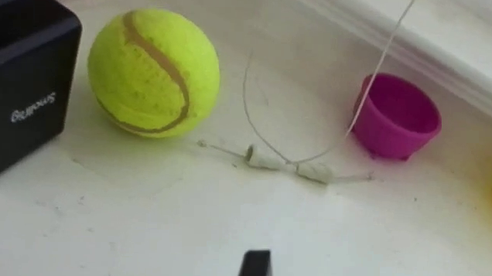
### Which side of the black clamp, right or left from the camera's view, can a gripper come in from sideways with no risk of bumping the tennis ball?
left

### If this photo were rotated a quarter turn counterclockwise, would the black clamp end up below or above the tennis ball?
below

